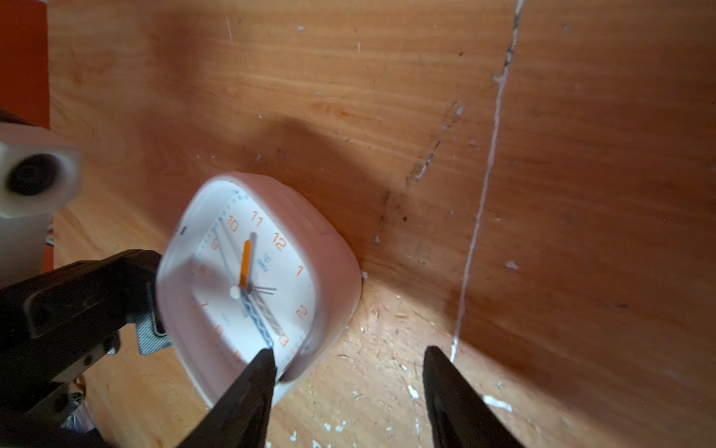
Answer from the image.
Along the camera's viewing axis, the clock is 0.135 m out.
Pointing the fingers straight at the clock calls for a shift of 0.050 m to the left and 0.004 m up.
